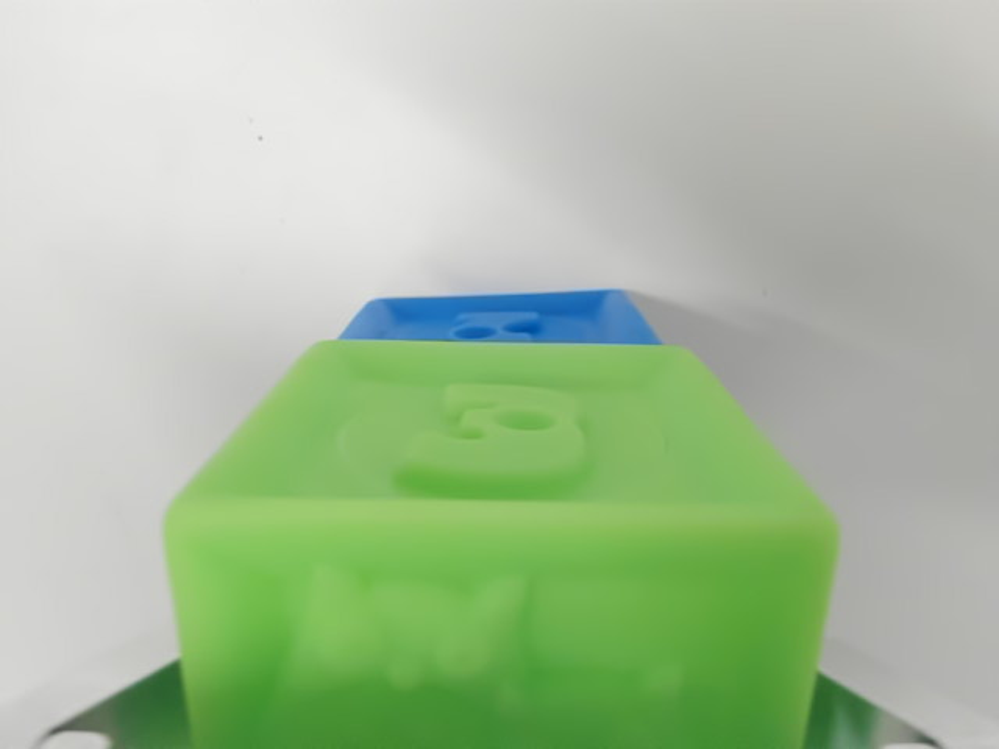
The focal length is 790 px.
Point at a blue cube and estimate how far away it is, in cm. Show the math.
Position in the image: (604, 315)
Edge pixels: (360, 312), (642, 317)
Apparent size = √((642 − 360)² + (317 − 312)²) = 282 px
Physical size ≈ 5.5 cm
Distance = focal length × physical size / apparent size = 790 × 5.5 / 282 = 15.4 cm
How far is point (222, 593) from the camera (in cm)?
7.1
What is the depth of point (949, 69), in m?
0.152
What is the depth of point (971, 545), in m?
0.177
